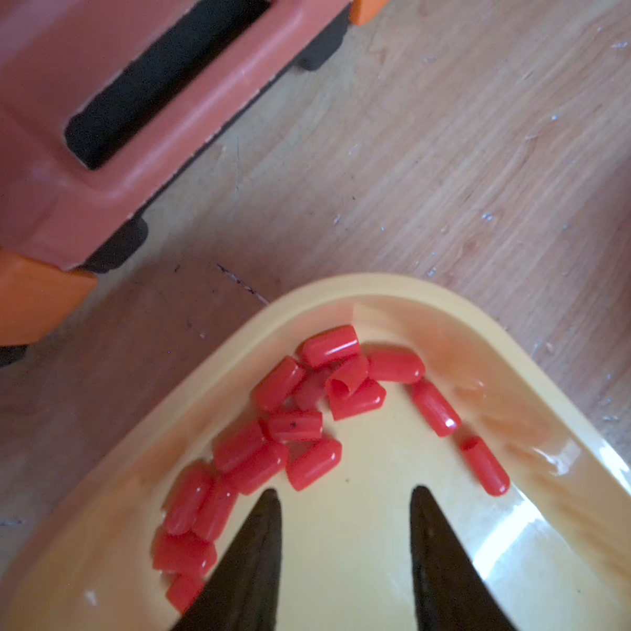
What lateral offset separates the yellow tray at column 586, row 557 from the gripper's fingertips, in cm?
right: 10.5 centimeters
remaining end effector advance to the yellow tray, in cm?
2.7 centimeters
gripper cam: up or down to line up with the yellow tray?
down
